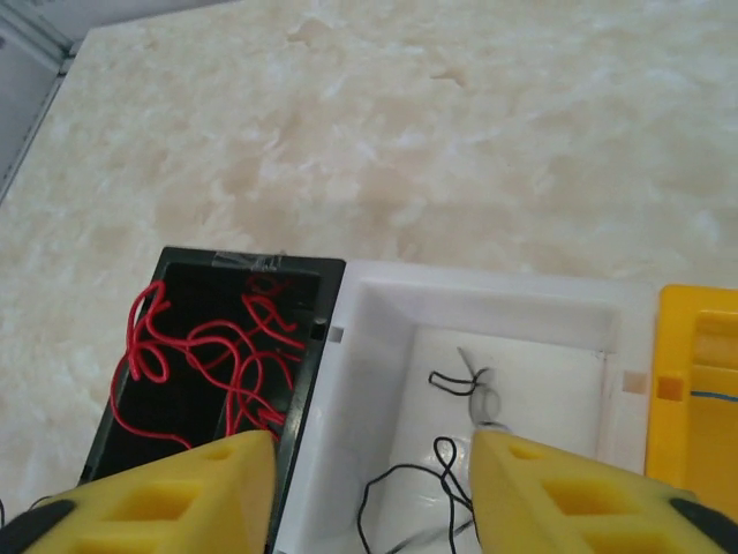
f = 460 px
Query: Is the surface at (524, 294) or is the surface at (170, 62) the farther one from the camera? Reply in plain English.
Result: Looking at the surface at (524, 294) and the surface at (170, 62), the one further back is the surface at (170, 62).
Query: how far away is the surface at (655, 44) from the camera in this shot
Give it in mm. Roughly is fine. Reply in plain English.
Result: The estimated depth of the surface at (655, 44) from the camera is 262 millimeters.
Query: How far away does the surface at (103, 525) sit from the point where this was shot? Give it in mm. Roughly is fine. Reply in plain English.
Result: The camera depth at the surface at (103, 525) is 58 millimeters.
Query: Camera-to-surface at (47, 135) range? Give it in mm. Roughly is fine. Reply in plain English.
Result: Relative to the camera, the surface at (47, 135) sits at a depth of 528 millimeters.
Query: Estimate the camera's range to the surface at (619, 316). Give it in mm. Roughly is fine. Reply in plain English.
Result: By my estimate, the surface at (619, 316) is 154 millimeters from the camera.
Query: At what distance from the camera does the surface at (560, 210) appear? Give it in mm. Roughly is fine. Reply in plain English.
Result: Measured from the camera, the surface at (560, 210) is 253 millimeters away.
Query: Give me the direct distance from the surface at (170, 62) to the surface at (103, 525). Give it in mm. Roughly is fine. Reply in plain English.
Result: In the real scene, the surface at (170, 62) and the surface at (103, 525) are separated by 516 millimeters, point to point.
